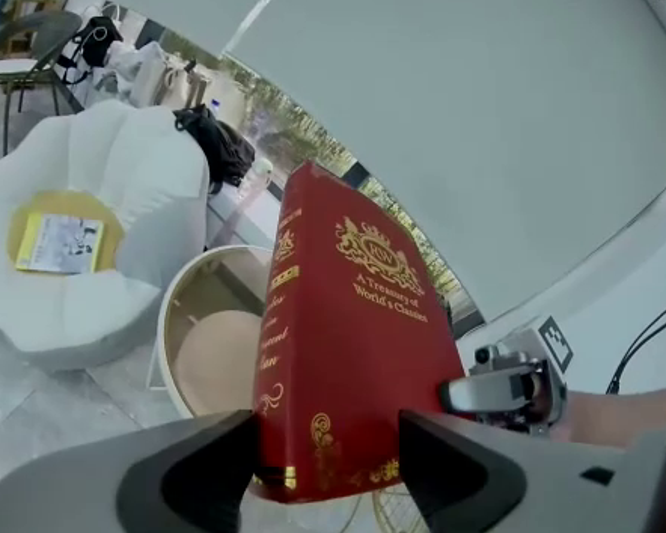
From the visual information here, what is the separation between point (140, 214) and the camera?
56.7 cm

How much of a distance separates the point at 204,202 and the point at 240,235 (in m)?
0.269

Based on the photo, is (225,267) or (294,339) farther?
(225,267)

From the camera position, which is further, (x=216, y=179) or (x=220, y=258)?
(x=216, y=179)

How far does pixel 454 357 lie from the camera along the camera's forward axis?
0.138 m

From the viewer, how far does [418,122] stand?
0.752 m

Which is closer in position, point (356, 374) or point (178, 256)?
point (356, 374)

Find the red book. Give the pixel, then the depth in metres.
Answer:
[348, 330], 0.104 metres

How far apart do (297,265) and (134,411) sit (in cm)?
80.2

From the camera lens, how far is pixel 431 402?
0.107 metres

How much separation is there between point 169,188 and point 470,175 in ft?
3.238

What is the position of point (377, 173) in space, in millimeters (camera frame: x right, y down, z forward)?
(168, -355, 851)

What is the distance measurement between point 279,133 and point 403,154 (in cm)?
94.6

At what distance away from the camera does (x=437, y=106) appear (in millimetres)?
712

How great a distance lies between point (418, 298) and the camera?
0.480ft

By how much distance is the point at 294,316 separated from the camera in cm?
9.4

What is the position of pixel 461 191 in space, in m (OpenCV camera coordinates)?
(0.478, -0.291, 0.792)

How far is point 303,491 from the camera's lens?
5.4 centimetres
